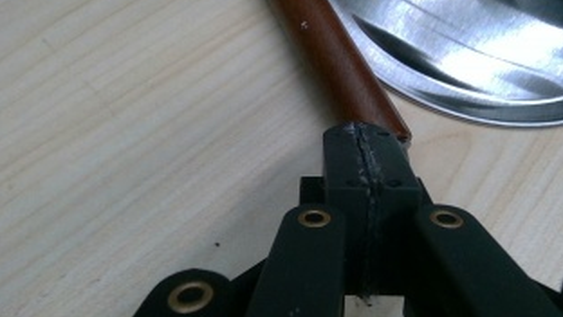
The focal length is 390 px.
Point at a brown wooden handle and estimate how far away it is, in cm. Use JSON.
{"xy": [311, 24], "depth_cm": 12.9}
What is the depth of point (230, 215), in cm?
11.3
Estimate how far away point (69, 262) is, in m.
0.104
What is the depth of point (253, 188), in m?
0.116
